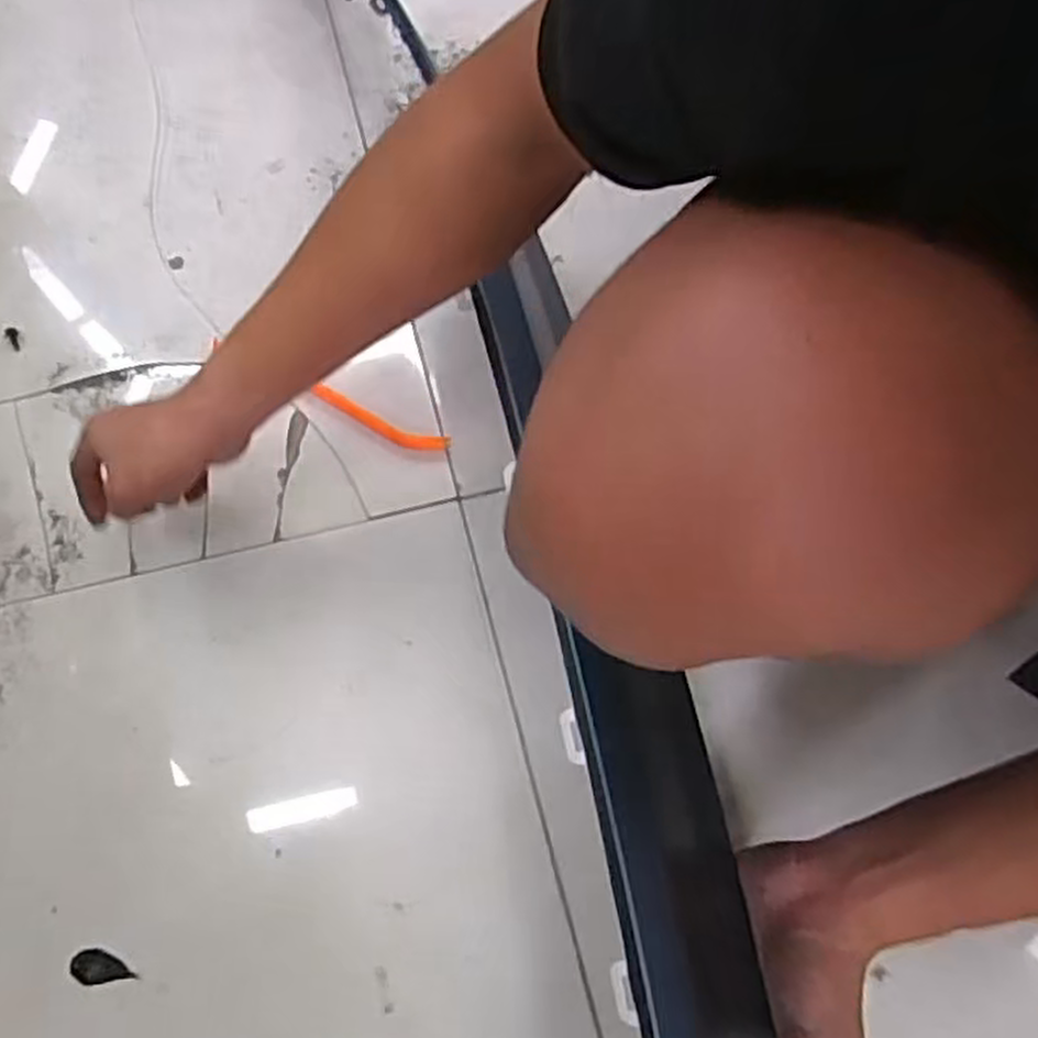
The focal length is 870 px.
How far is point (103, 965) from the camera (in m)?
0.561
